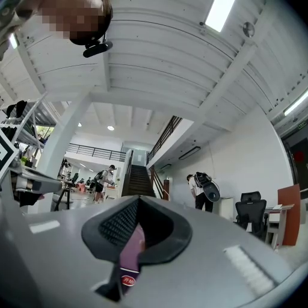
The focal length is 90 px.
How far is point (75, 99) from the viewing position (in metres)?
1.069

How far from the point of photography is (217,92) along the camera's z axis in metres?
1.306

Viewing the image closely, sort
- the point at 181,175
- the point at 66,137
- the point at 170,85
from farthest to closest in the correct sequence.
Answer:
the point at 181,175 > the point at 170,85 > the point at 66,137

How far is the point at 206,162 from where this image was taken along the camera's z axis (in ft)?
9.721

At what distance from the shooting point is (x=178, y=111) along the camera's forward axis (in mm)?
1689

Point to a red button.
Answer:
(127, 280)

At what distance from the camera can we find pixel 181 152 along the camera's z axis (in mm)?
3809

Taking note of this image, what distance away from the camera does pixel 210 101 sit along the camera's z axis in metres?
1.511

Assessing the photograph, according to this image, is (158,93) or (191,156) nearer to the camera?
(158,93)

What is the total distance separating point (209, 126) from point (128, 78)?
230.4 cm

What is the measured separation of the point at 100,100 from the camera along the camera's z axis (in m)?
1.406

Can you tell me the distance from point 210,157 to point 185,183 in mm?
1632

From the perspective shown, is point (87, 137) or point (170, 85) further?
point (87, 137)

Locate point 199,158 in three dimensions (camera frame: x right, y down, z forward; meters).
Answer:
(1.741, 0.174, 3.296)

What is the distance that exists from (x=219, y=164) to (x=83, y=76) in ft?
13.009

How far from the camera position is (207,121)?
2.156 m

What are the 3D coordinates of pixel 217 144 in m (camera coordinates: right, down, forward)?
(2.010, -0.298, 2.603)

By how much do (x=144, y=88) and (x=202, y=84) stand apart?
1081 millimetres
